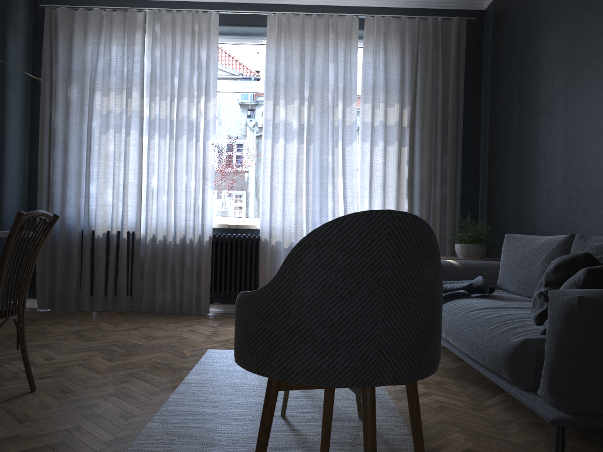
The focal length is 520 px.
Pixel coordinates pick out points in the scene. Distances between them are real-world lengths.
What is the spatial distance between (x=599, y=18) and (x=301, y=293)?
279 cm

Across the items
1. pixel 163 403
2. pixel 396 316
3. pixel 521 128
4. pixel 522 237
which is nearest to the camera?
pixel 396 316

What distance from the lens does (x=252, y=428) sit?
1.98m

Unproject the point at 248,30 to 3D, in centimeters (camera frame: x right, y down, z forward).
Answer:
(-51, -197, 506)

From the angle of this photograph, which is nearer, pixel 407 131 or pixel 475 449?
pixel 475 449

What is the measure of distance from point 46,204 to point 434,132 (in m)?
3.60

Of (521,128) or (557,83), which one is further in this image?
(521,128)

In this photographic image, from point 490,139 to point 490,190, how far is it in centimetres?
48

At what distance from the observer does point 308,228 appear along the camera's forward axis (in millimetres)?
4722

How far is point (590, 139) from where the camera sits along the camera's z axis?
308cm

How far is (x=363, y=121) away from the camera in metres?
4.78

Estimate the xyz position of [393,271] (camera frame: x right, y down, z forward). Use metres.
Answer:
(0.23, 0.09, 1.33)

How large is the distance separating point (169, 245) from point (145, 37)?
2.11 metres

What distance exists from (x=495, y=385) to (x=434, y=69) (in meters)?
3.12

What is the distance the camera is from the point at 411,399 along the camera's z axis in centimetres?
160

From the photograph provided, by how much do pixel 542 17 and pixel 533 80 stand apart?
43cm

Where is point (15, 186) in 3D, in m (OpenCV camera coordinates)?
(-2.60, -0.44, 4.75)

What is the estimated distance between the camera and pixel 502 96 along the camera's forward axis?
447 centimetres

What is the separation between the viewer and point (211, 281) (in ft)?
16.1

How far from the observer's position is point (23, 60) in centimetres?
482

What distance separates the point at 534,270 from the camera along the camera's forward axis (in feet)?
9.51

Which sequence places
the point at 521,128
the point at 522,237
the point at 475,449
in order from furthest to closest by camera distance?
the point at 521,128
the point at 522,237
the point at 475,449

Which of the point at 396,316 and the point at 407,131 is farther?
the point at 407,131
